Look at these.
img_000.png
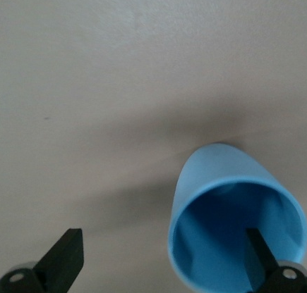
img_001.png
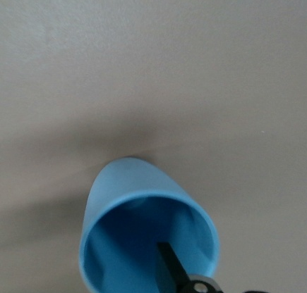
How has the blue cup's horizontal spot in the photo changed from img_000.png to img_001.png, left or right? left
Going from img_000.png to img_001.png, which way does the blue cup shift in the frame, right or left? left
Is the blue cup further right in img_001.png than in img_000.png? no
